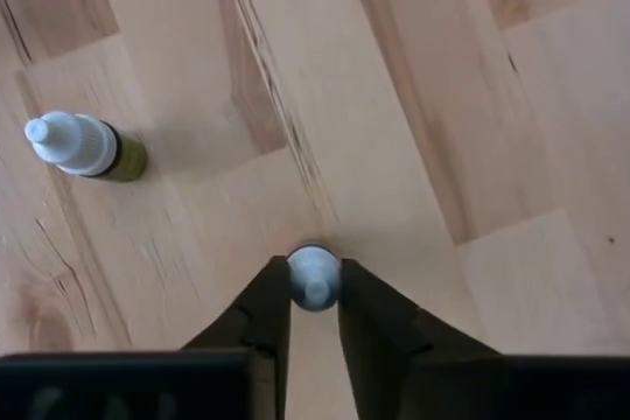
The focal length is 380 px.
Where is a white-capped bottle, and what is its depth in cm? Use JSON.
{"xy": [78, 144], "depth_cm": 10.2}
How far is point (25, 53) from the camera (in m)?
0.141
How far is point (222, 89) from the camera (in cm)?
14.0
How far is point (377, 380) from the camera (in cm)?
7.2
